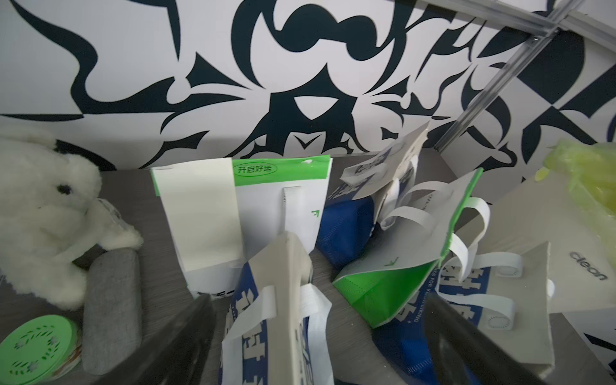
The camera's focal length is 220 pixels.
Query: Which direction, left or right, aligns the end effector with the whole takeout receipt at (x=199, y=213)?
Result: left
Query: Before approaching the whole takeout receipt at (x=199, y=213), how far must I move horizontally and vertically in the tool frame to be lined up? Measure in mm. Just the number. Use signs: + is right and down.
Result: -128, 47
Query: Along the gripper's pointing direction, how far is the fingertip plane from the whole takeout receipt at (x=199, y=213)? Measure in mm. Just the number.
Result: 139
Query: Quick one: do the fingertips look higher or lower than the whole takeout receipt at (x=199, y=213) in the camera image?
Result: lower
